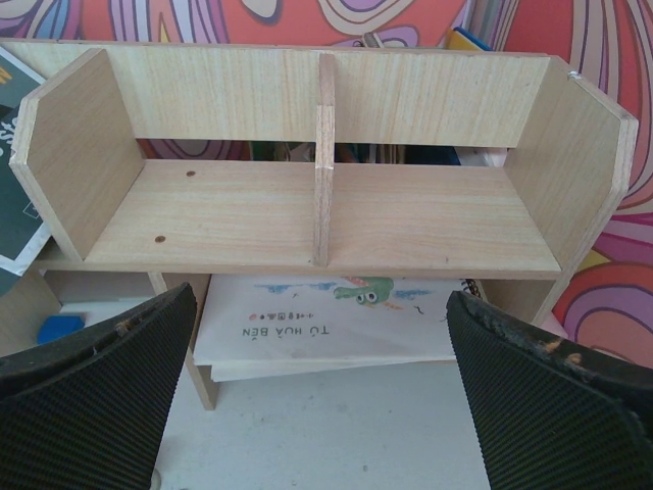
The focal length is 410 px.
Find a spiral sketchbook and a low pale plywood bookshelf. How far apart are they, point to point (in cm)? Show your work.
Spiral sketchbook: pixel (268, 326), depth ~ 40.1 cm
Low pale plywood bookshelf: pixel (513, 227), depth ~ 34.3 cm
Difference in the image plane ~ 23.7 cm
Depth difference = 40.1 - 34.3 = 5.8 cm
Total distance = sqrt(difference in the image plane**2 + depth difference**2) = sqrt(23.7**2 + 5.8**2) = 24.4 cm
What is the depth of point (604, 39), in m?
0.402
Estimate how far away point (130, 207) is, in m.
0.353
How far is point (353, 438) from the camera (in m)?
0.458
